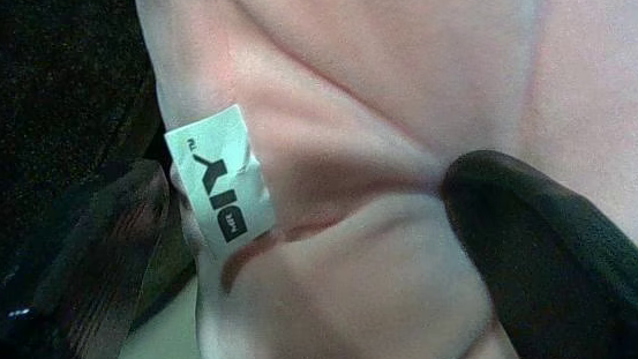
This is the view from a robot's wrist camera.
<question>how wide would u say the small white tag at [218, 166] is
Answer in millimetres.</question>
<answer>16 millimetres</answer>
